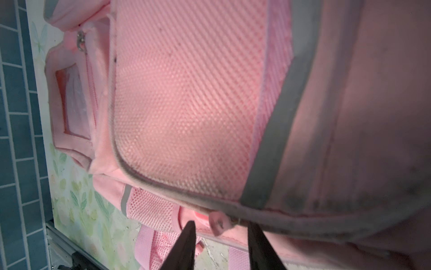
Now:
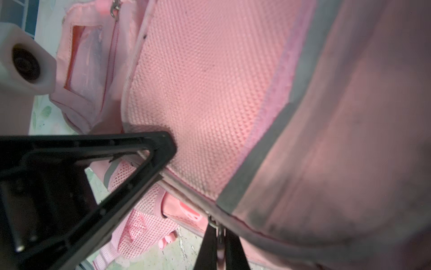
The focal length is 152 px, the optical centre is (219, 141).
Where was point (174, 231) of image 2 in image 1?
[200, 242]
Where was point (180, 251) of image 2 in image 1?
[210, 260]
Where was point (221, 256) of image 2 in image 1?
moved
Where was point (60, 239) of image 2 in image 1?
moved
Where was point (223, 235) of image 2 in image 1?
moved
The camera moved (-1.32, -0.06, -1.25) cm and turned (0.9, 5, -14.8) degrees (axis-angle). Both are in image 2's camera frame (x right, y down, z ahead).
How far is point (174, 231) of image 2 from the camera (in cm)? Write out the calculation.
In image 1: (200, 242)
Lens distortion: small, but non-square pixels can throw off triangulation
Estimated depth ~ 20.8 cm
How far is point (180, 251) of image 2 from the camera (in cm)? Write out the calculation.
In image 1: (210, 260)
Lens distortion: small, but non-square pixels can throw off triangulation
Estimated depth ~ 20.3 cm
